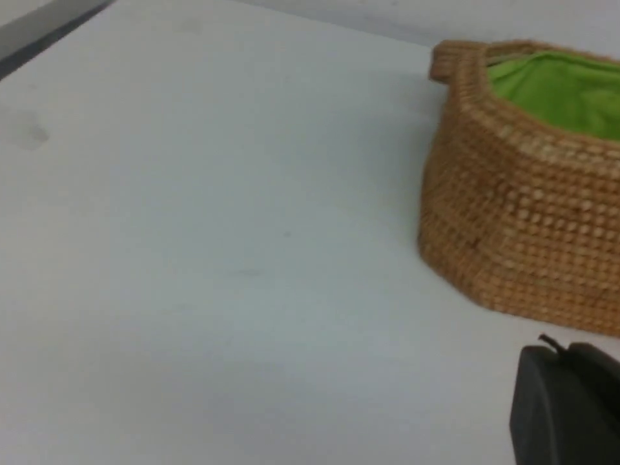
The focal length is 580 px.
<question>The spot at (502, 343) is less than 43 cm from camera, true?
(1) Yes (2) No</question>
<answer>1</answer>
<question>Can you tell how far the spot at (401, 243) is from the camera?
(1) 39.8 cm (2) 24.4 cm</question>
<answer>1</answer>
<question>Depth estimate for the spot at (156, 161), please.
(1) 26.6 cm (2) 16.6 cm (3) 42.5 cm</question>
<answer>3</answer>
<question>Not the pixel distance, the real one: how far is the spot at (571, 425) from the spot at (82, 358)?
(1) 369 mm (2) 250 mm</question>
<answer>2</answer>
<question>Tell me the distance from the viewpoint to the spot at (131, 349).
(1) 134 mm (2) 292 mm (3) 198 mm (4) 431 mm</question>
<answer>2</answer>
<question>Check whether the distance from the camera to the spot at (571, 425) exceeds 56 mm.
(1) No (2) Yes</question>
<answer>2</answer>
